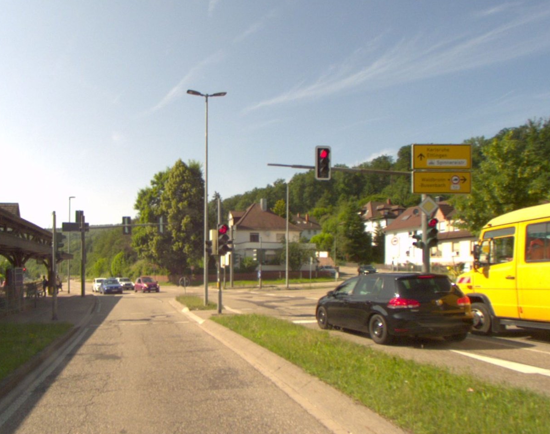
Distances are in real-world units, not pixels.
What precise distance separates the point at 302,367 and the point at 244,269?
1856 inches

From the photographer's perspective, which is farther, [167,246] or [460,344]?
[167,246]

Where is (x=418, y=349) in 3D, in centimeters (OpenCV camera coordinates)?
(276, 274, 930)

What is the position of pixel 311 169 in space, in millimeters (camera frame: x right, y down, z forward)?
(1162, -1807, 17957)

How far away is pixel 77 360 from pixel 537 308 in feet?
29.0

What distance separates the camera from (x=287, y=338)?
8860mm

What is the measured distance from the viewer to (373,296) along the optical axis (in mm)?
9362

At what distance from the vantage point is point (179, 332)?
11.6 meters

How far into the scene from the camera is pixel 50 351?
7.58 m

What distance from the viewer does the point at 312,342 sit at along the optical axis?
8733 millimetres

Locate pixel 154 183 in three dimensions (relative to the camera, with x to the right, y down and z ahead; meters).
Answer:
(-18.49, -5.25, 62.13)

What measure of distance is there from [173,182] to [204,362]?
5100cm

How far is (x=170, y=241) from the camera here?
2141 inches

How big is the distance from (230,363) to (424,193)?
13133 mm

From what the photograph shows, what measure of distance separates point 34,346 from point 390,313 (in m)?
7.17

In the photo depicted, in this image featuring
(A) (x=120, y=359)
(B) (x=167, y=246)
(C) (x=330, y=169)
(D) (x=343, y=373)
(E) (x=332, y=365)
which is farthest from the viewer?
(B) (x=167, y=246)

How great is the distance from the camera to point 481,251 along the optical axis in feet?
35.3

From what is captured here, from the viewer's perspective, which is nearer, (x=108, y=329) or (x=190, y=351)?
(x=190, y=351)

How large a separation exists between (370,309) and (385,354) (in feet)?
3.14

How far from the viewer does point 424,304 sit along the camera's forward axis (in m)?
8.68

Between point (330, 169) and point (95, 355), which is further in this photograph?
point (330, 169)

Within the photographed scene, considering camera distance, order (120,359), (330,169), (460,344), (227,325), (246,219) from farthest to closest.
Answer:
1. (246,219)
2. (330,169)
3. (227,325)
4. (460,344)
5. (120,359)

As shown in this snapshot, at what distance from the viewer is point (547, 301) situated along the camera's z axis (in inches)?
360
